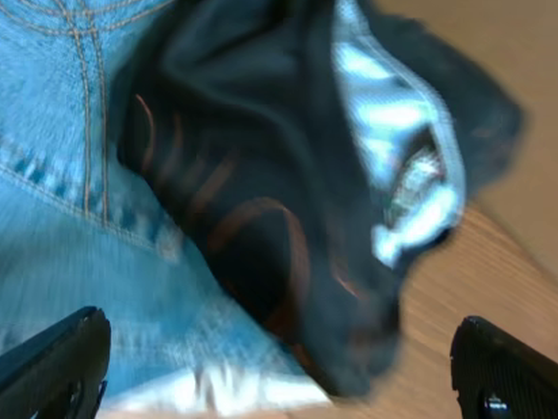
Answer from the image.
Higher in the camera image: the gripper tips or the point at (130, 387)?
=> The gripper tips are higher in the camera image.
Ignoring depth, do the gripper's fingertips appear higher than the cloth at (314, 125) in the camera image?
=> No.
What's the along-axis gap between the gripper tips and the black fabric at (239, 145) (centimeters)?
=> Approx. 9.2 cm.
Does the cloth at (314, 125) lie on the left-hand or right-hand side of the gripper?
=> Right, I think.
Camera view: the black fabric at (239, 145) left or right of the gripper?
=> Left, I think.
